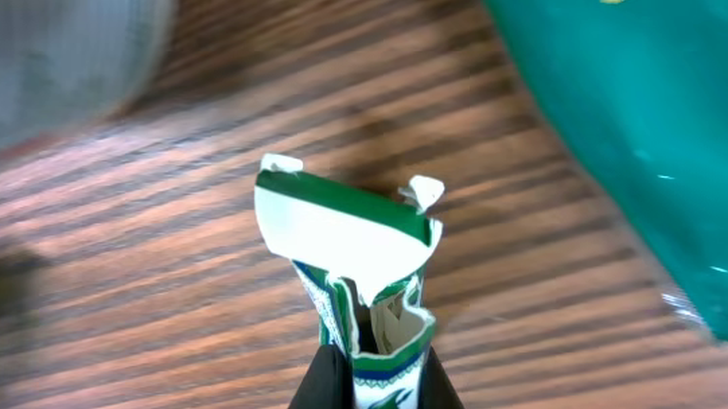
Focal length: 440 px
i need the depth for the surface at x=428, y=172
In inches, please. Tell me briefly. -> Around 3.4 inches.
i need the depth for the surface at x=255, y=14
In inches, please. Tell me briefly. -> Around 3.0 inches.
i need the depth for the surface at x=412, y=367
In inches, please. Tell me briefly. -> Around 2.8 inches.
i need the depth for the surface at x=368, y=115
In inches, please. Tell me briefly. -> Around 3.3 inches.
